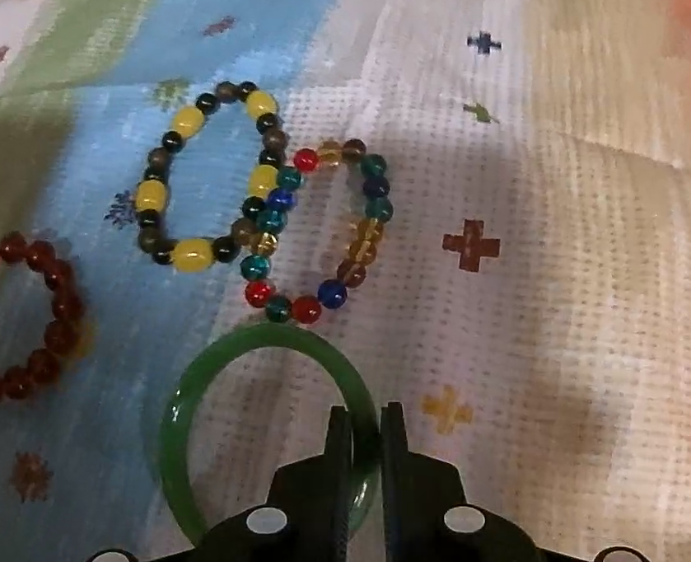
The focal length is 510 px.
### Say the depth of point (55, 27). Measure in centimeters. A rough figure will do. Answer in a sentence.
The depth is 27 centimetres.

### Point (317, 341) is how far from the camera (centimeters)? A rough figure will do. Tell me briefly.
Maybe 14 centimetres.

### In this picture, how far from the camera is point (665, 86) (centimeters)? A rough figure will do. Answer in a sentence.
The camera is 20 centimetres from point (665, 86).

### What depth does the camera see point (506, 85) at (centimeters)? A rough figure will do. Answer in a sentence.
The camera is 20 centimetres from point (506, 85).

